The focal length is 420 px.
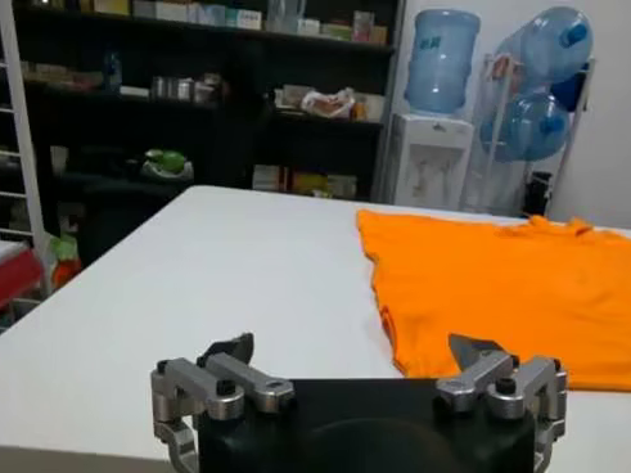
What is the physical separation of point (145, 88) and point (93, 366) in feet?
6.547

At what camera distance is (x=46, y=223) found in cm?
186.7

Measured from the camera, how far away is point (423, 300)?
45.3cm

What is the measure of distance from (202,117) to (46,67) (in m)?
0.735

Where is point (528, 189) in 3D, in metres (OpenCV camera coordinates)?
(1.088, -0.239, 2.109)

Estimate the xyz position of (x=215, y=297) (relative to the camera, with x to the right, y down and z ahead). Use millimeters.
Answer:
(-103, 63, 438)

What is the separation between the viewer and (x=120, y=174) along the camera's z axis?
176.8 cm

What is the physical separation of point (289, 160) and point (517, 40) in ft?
3.671

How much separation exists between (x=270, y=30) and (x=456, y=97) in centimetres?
83.4

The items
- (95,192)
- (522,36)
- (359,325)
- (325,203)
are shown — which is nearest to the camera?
(359,325)

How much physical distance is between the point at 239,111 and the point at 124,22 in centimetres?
71.4

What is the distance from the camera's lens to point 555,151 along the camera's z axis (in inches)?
66.83

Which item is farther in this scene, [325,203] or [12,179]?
[12,179]

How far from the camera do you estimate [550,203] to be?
6.314 feet

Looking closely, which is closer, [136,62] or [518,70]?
[518,70]

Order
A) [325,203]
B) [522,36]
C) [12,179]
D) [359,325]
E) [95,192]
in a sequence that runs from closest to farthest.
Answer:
[359,325], [325,203], [95,192], [522,36], [12,179]

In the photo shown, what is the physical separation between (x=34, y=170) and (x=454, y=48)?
1632 mm

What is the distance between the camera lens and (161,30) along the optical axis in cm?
194.8

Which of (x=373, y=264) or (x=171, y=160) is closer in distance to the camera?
(x=373, y=264)

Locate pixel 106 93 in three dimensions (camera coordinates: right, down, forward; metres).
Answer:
(-0.884, -0.605, 1.808)

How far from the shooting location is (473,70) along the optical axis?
6.520 ft

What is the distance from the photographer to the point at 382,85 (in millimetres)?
2004

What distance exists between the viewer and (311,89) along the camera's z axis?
6.343 feet
